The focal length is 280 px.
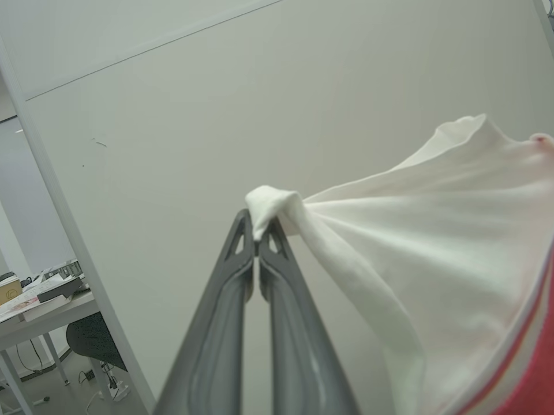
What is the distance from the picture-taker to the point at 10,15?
46.0 cm

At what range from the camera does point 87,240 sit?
559mm

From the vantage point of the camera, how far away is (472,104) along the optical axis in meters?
0.654

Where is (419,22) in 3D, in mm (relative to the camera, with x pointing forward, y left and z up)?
(620, -309, 403)

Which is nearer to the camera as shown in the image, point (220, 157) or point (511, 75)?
point (220, 157)

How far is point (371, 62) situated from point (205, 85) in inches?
14.12

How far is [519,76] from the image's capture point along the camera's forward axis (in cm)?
66.1

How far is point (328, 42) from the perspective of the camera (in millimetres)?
595

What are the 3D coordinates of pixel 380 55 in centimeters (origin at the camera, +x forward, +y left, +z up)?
(61.5, -22.0, 32.8)

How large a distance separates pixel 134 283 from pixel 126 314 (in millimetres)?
72

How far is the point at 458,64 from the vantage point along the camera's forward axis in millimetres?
641

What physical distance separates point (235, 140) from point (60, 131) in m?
0.366

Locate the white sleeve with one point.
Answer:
(423, 242)

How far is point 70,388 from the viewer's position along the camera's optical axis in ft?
5.682

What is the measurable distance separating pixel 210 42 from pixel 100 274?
548 millimetres

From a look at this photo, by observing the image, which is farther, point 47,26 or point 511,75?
point 511,75

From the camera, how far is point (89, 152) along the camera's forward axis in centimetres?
54.0
